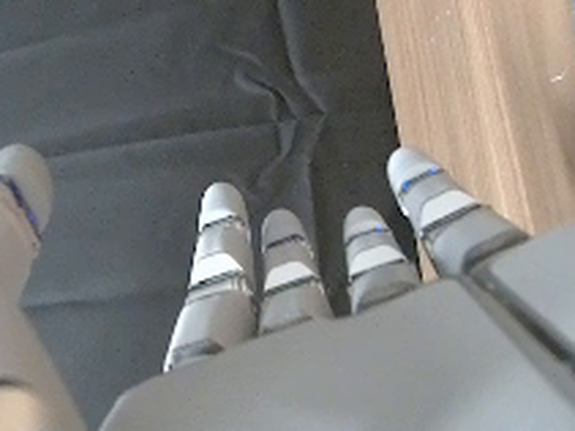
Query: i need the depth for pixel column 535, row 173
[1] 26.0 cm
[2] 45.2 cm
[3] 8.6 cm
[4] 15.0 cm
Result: [1]
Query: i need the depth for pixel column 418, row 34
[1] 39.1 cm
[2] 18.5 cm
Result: [1]
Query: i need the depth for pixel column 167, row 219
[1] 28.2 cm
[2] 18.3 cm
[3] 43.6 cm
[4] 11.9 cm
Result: [3]
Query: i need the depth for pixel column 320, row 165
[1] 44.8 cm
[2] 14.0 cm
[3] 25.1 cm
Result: [1]
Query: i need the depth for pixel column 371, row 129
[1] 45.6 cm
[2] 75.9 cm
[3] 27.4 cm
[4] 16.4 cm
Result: [1]
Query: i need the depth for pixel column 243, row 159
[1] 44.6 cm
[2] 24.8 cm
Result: [1]
